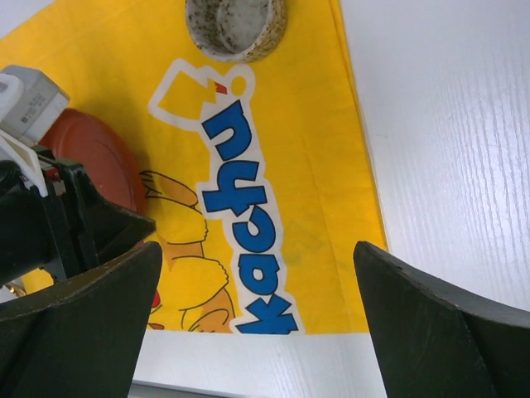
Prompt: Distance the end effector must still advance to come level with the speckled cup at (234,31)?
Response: 19.7 centimeters

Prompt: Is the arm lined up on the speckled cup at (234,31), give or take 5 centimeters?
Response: Yes

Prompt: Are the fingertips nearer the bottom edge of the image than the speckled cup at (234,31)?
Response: Yes

